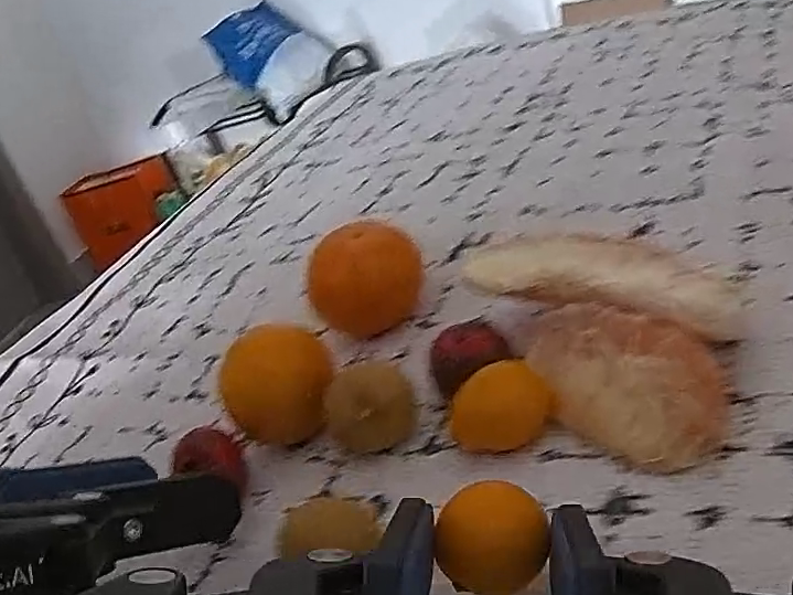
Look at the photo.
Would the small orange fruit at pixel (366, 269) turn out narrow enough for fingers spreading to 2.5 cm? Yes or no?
No
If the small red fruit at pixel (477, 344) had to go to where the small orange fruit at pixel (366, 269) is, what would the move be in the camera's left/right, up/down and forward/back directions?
Left: 3.8 cm / up: 2.4 cm / forward: 4.1 cm
